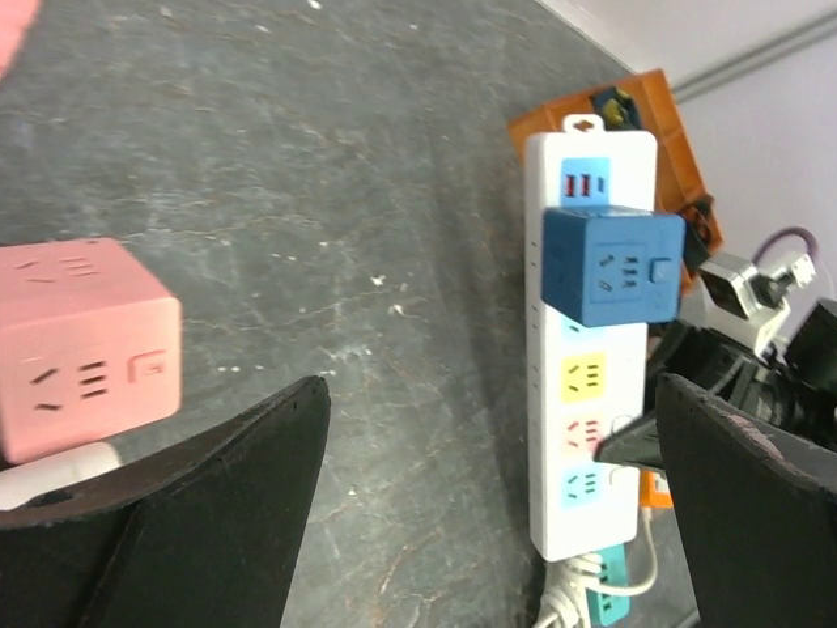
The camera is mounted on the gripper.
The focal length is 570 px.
Moving left or right — which one takes the gripper away from the blue cube near x=612, y=247?
left

to line up with the pink cube near x=62, y=313, should the gripper go left or right?
left

Thinking about the blue cube near x=612, y=247, would the pink cube near x=62, y=313 need to go farther away from the camera or closer to the camera to end up in the same spot?
farther

